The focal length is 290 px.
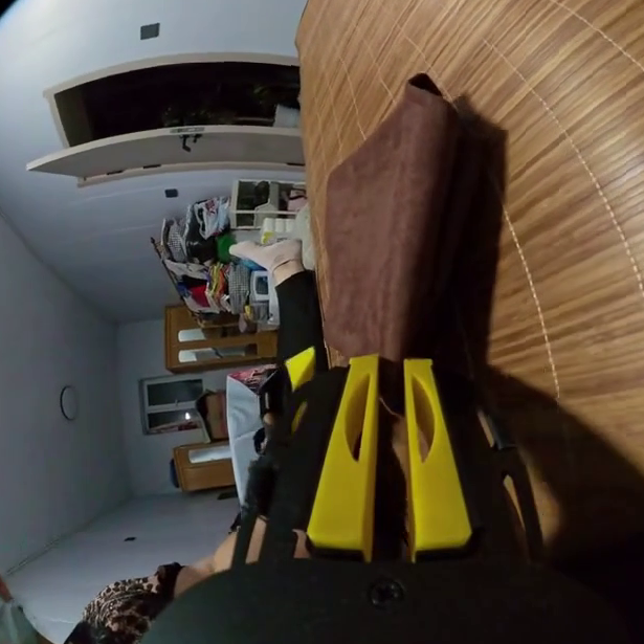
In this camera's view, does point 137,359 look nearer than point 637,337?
No

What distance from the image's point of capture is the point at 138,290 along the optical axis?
467.9 cm

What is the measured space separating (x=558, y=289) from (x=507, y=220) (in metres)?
0.065

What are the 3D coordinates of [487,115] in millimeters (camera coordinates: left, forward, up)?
(-117, 179, 172)

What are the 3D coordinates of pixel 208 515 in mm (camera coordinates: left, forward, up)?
(1853, 3645, -2730)

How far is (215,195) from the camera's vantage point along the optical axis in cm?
309.3

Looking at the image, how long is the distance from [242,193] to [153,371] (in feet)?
14.566

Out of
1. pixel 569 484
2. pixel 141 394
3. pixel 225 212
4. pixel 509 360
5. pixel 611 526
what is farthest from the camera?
pixel 141 394

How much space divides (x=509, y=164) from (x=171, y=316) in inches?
232.42

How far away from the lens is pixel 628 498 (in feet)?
0.252

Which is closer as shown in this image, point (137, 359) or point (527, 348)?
point (527, 348)

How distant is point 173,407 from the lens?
5.598 m

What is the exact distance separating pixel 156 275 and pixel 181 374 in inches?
86.81

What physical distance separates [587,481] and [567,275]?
0.420 feet

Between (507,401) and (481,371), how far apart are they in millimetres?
34

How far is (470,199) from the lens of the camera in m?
0.189

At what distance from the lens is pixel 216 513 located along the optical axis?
12.138 feet

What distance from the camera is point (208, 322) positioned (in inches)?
190.41

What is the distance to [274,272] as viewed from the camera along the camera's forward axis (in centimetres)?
101.1

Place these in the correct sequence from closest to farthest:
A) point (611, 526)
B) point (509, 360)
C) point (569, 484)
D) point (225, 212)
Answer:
1. point (611, 526)
2. point (569, 484)
3. point (509, 360)
4. point (225, 212)

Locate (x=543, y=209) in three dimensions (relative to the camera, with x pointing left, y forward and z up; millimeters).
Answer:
(-133, 143, 78)

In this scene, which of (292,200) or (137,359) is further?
(137,359)

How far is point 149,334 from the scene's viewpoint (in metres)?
5.783
